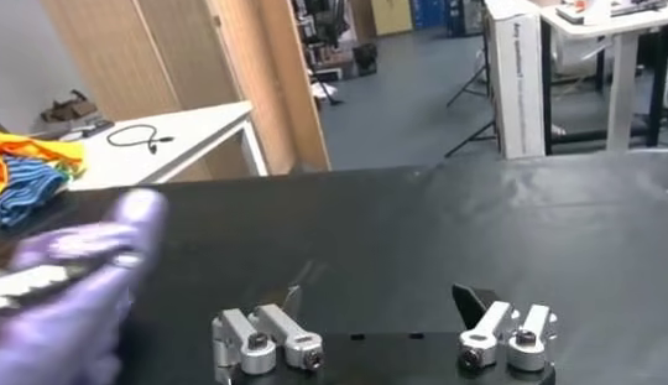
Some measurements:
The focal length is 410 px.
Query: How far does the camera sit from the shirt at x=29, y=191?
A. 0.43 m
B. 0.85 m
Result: B
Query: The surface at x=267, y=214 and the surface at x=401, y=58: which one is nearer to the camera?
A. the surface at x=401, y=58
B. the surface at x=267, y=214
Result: B
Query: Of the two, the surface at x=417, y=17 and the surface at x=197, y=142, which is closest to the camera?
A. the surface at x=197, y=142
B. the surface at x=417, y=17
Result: A
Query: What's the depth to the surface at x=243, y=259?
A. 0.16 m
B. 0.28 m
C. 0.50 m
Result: C
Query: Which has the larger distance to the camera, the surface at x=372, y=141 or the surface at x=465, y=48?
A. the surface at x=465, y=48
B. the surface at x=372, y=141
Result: A
